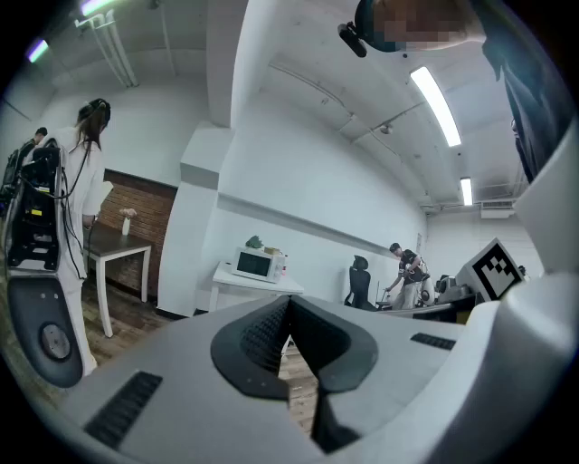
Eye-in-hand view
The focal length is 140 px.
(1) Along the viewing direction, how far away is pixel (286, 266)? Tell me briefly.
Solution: Maybe 173 centimeters.
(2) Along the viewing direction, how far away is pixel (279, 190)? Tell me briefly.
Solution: Maybe 154 centimeters.
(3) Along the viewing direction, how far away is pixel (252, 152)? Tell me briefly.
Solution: Maybe 143 centimeters.
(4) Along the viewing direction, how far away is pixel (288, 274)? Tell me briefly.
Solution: Maybe 174 centimeters.
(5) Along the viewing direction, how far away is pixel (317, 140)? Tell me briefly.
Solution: Maybe 175 centimeters.
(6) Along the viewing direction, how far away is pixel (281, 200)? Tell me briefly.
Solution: Maybe 155 centimeters.
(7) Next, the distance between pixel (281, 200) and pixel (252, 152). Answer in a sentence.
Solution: They're about 66 centimeters apart.
